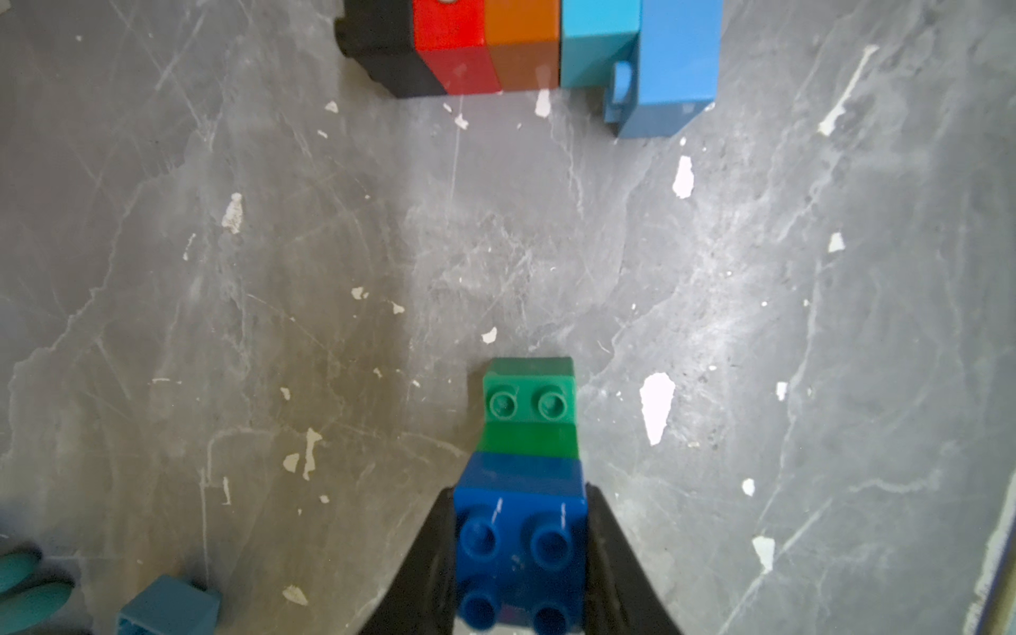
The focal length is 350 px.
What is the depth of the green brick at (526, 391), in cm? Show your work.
Real size ≈ 3.0 cm
Edge pixels: (484, 391), (575, 391)
Apparent size = 575 - 484 = 91 px
Depth = focal length · real size / apparent size = 350 · 3.0 / 91 = 11.5 cm
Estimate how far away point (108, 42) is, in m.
0.138
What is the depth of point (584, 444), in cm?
14.0
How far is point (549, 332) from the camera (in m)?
0.135
